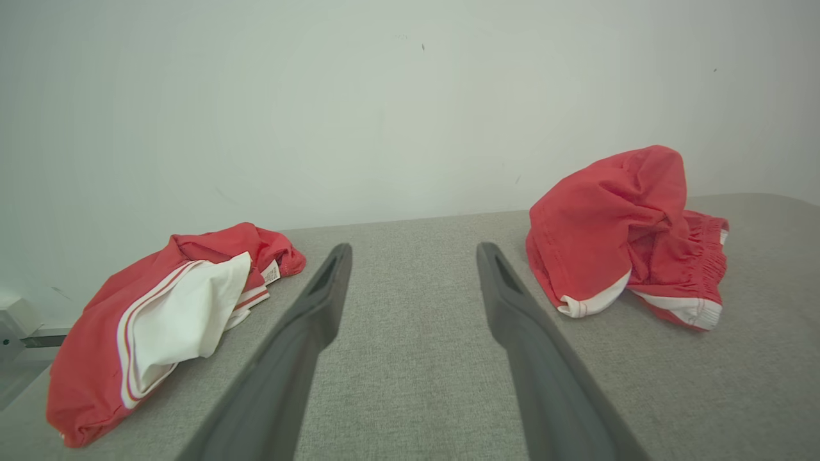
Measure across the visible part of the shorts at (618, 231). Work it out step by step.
Actual size ≈ 19.4 cm
Opposite edges: (530, 223), (724, 242)
Apparent size = √((724 − 530)² + (242 − 223)²) = 195 px
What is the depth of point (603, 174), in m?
0.285
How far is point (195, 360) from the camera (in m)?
0.255
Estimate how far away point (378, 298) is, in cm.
30.5
